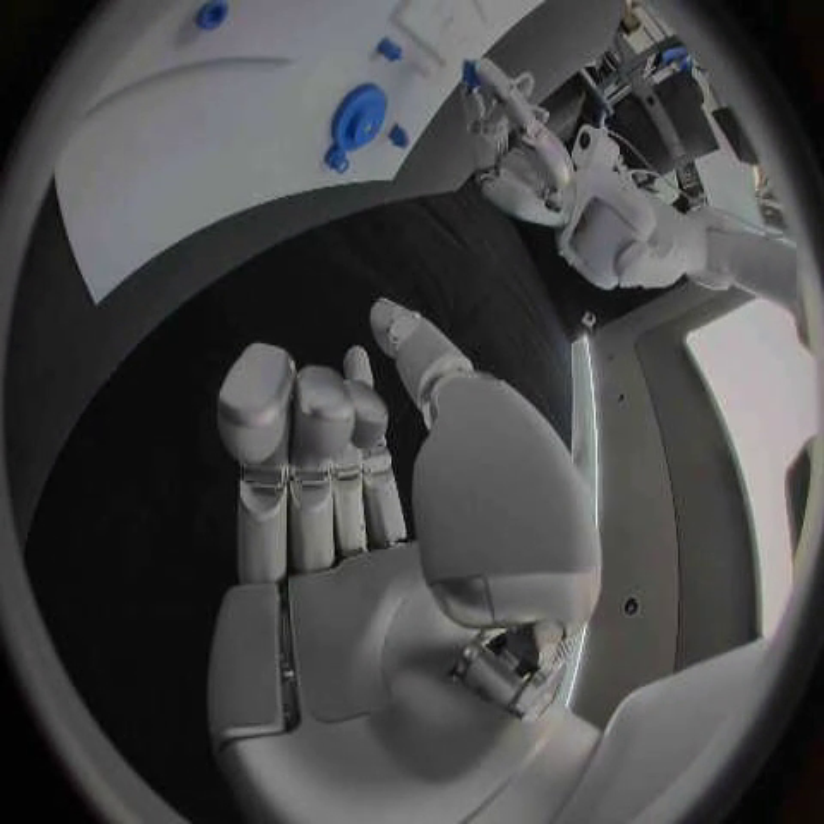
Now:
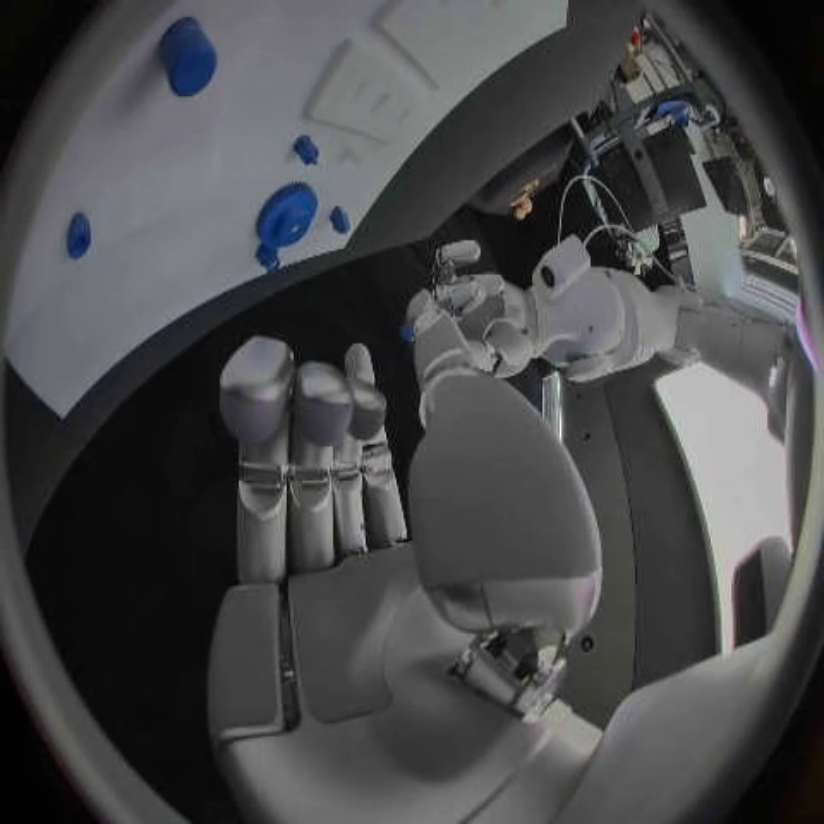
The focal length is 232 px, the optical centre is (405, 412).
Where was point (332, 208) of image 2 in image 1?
[393, 126]
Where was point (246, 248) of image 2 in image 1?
[318, 144]
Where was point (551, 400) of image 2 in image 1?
[580, 366]
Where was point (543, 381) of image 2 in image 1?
[571, 347]
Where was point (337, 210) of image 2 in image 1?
[397, 129]
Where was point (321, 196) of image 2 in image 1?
[391, 104]
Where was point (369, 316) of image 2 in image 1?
[403, 279]
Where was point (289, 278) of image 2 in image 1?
[342, 202]
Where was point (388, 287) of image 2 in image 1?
[418, 251]
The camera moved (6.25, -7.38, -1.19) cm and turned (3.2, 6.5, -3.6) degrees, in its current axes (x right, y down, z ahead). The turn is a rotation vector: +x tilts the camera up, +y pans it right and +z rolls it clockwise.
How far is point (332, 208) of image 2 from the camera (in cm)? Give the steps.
In image 1: (393, 126)
Lens distortion: too large to triangulate
Depth ≈ 21.8 cm
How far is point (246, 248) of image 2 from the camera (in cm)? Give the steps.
In image 1: (318, 144)
Lens distortion: too large to triangulate
Depth ≈ 16.5 cm
